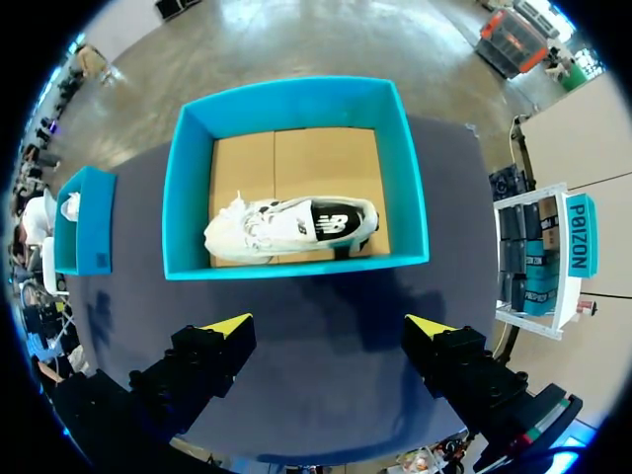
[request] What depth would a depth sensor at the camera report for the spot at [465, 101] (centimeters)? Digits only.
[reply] 131.0
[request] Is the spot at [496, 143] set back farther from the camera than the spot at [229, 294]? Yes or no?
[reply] Yes
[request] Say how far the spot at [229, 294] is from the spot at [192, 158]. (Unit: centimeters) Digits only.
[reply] 27.3
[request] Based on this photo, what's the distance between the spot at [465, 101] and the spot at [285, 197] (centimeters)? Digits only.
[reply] 207.7
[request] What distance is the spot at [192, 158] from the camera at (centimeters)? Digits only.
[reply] 29.6
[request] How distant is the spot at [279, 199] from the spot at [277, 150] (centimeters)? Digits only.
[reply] 10.6
